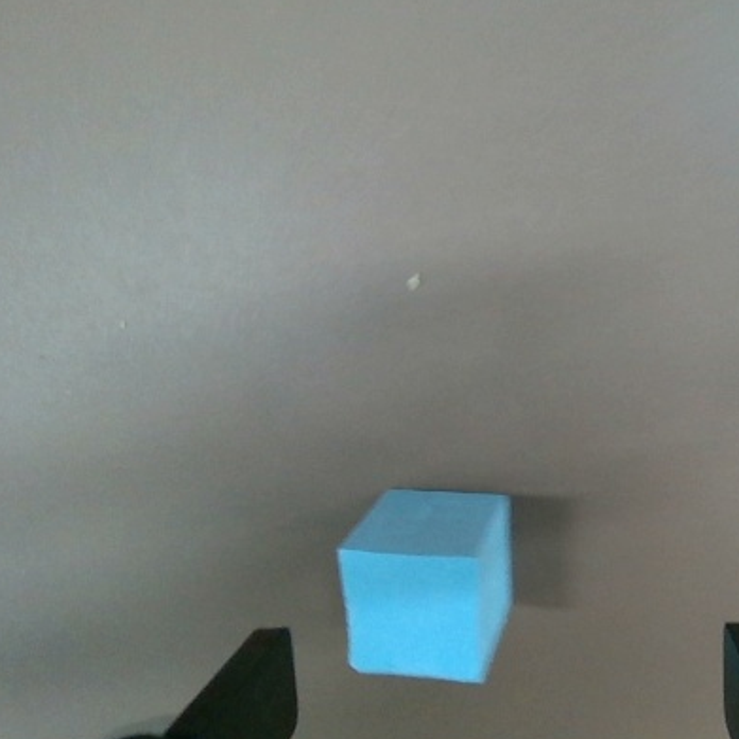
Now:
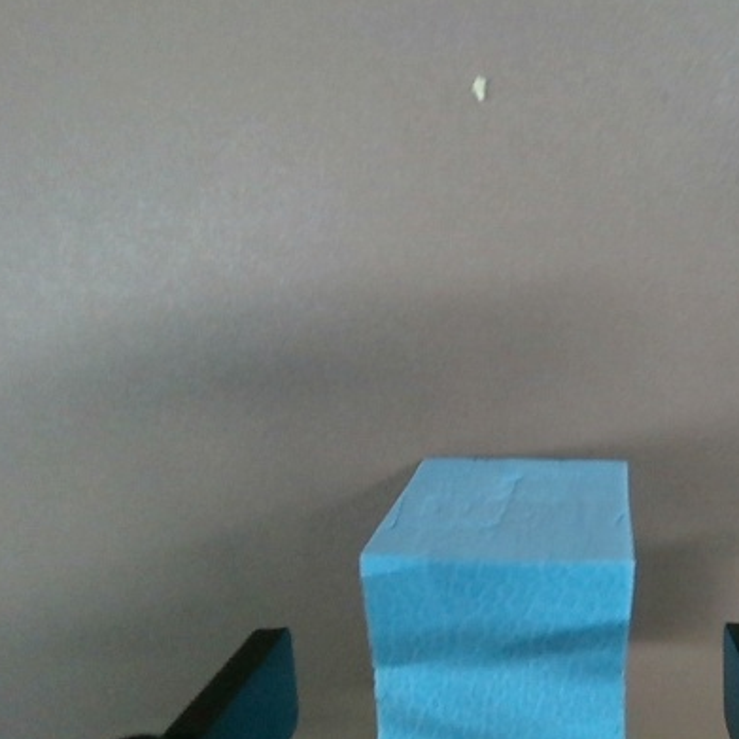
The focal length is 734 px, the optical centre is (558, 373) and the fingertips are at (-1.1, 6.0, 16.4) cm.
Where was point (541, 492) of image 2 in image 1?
[448, 514]
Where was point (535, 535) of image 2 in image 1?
[438, 541]
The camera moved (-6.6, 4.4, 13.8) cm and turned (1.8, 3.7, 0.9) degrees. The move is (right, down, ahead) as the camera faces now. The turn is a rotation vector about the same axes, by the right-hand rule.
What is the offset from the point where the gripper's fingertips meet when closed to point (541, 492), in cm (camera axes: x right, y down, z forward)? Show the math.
Match in image 1: (448, 514)
Lens distortion: small
Corrected for the turn = (448, 514) rotated by (-1.8, -3.7, -0.9) degrees = (401, 542)
Shift in x = 401 − 541 = -140 px
Pixels from centre = 401 − 558 = -157 px
Depth = (focal length × move right − pixels from centre × move ahead) ÷ shift = (734 × (-6.6) − (-157) × 13.8) ÷ (-140) = (-4844.4 − (-2166.6)) ÷ (-140) = -2677.8 ÷ (-140) = 19.1 cm
Right of the camera = (x − centre x) × depth ÷ focal length = (541 − 558) × 19.1 ÷ 734 = -0.4 cm
Down from the camera = (y − centre y) × depth ÷ focal length = (492 − 373) × 19.1 ÷ 734 = 3.1 cm
Offset = (right, down, depth) − fingertips = (-0.4, 3.1, 19.1) − (-1.1, 6.0, 16.4) = (0.7, -2.9, 2.7) cm
Between the fingers? no
